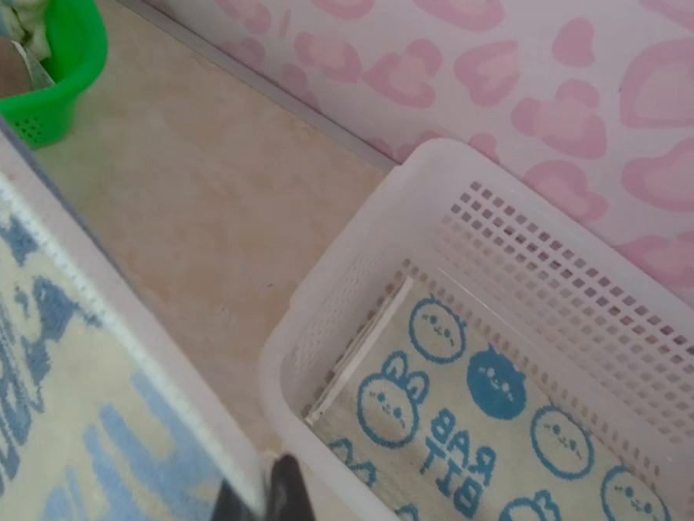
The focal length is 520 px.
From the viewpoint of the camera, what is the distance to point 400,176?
1.303ft

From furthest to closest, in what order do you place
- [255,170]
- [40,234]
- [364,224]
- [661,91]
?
[255,170], [661,91], [364,224], [40,234]

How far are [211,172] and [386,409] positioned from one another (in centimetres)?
23.9

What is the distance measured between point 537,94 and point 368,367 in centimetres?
25.4

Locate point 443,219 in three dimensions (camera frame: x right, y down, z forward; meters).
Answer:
(0.079, -0.036, 0.468)

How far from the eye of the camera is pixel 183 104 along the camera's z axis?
19.09 inches

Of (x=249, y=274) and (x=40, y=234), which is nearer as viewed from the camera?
(x=40, y=234)

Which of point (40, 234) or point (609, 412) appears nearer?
point (40, 234)

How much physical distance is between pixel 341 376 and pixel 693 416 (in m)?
0.28

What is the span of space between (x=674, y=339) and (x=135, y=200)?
433 mm

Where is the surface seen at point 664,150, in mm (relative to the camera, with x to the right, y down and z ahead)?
(244, -85, 451)

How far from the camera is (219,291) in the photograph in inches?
16.62

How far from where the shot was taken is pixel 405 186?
0.40m

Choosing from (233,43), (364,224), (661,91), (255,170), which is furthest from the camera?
(233,43)

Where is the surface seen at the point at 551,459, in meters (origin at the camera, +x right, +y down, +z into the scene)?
(0.145, 0.133, 0.435)

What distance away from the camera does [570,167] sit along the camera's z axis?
494 mm

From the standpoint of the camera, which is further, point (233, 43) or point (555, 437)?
point (233, 43)

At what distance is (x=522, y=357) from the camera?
19.39 inches

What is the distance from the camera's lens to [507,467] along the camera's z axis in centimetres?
42.3

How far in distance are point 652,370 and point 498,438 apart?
0.444ft

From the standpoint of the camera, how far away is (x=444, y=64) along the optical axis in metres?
0.47

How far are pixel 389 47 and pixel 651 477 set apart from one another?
15.51 inches

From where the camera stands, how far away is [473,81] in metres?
0.47
